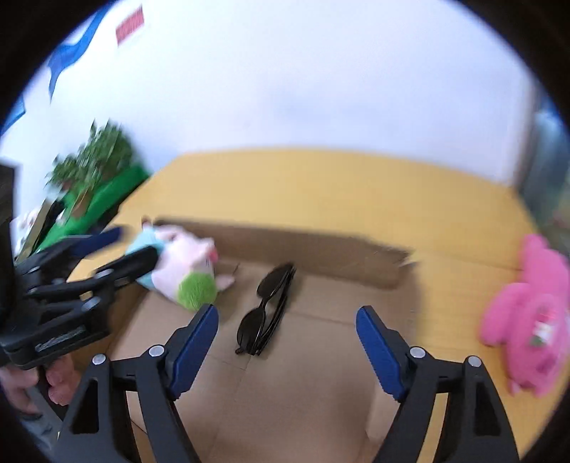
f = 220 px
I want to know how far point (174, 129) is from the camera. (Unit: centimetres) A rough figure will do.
The distance between the lens and point (174, 129) is 75 centimetres.
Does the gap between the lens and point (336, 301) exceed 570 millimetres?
No
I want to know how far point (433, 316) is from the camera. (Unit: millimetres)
The camera sees point (433, 316) at a depth of 250 millimetres.
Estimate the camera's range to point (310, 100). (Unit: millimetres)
In this image, the depth of point (310, 100) is roughly 546 millimetres.
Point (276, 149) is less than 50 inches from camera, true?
Yes
